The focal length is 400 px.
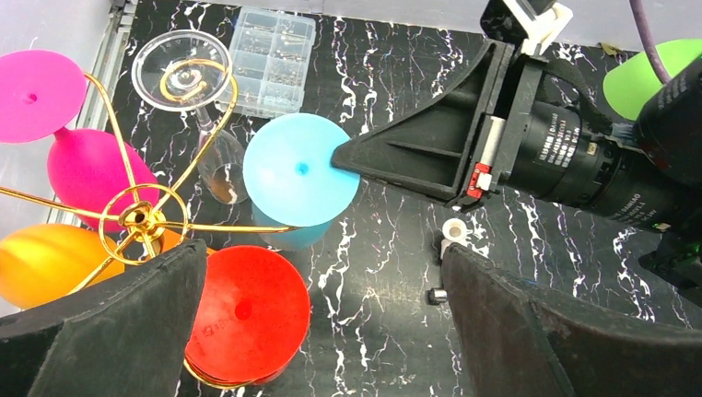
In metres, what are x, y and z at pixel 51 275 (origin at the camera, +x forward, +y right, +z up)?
(0.293, -0.233, -0.060)

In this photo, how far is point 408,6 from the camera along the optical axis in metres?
0.77

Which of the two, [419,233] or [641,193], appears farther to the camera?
[419,233]

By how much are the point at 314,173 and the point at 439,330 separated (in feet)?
1.36

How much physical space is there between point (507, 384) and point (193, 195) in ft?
1.87

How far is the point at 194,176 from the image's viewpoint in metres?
0.60

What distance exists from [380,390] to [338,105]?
0.46 metres

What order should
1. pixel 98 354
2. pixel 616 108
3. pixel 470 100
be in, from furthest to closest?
pixel 616 108 > pixel 470 100 > pixel 98 354

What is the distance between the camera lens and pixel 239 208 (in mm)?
598

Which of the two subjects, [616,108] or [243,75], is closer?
[616,108]

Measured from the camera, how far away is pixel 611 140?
23.0 centimetres

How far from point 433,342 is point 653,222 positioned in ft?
1.29

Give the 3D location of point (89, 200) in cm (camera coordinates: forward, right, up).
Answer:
(33.0, -22.6, -0.2)

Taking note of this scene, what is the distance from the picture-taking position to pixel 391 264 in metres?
0.61

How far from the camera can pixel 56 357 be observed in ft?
0.21

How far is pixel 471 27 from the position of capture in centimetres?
82.0

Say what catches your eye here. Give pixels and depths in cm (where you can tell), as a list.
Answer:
- gold rack [142, 220]: 25.3 cm
- red glass [249, 314]

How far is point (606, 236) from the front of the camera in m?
0.69
